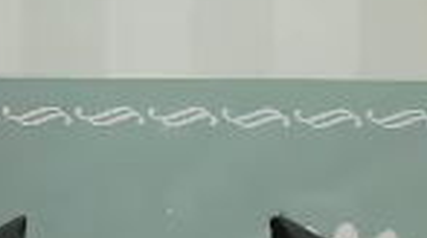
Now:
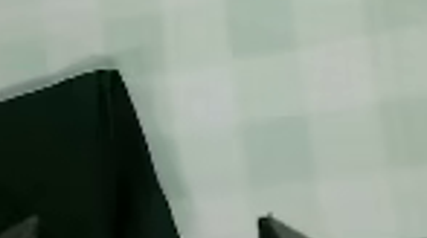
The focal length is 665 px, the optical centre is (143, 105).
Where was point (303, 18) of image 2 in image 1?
out of view
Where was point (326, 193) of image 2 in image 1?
[425, 25]
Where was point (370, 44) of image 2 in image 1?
out of view
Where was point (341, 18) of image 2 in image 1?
out of view
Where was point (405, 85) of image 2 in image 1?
out of view
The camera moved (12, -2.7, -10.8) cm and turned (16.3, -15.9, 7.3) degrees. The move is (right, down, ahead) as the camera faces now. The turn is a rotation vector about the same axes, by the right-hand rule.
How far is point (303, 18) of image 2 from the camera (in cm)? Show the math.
Match in image 1: out of view, so can't triangulate
Depth by eye: about 40.1 cm
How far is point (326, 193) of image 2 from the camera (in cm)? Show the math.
Match in image 1: (425, 25)
Lens distortion: small
With the camera's turn undone = (425, 25) rotated by (-16.3, 15.9, -7.3) degrees = (676, 164)
Shift in x = 676 - 326 = 350 px
Pixels from centre = 676 - 143 = 533 px
Depth = (focal length * move right - pixels from centre * move ahead) / shift = (665 * 12 - 533 * (-10.8)) / 350 = (7980 - (-5756.4)) / 350 = 13736.4 / 350 = 39.2 cm
